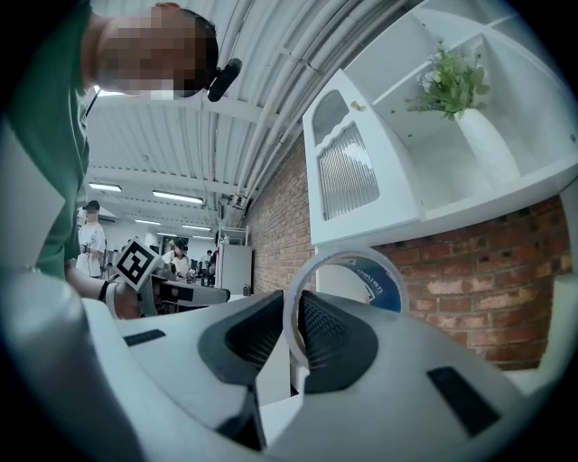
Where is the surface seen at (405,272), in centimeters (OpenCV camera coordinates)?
(43.4, 17.6, 41.2)

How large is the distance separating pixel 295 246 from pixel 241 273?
60.52 inches

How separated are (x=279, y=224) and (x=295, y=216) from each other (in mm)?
374

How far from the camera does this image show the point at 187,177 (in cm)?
253.6

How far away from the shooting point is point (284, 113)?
1.099m

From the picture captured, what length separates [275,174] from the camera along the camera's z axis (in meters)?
1.944

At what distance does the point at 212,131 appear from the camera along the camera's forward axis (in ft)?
5.261

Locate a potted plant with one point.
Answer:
(452, 86)

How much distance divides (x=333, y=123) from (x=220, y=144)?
2210 millimetres

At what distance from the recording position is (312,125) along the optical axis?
51.0cm

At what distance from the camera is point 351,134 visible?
0.318m

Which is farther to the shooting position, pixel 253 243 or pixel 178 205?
pixel 178 205

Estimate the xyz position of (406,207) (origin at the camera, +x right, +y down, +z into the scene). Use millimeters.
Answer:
(197, -33, 188)

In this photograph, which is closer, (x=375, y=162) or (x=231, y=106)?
(x=375, y=162)

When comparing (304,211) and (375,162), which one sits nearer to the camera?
(375,162)

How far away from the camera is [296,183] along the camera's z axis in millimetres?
1304

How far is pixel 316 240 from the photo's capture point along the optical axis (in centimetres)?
40.5

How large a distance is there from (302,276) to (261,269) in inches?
81.03
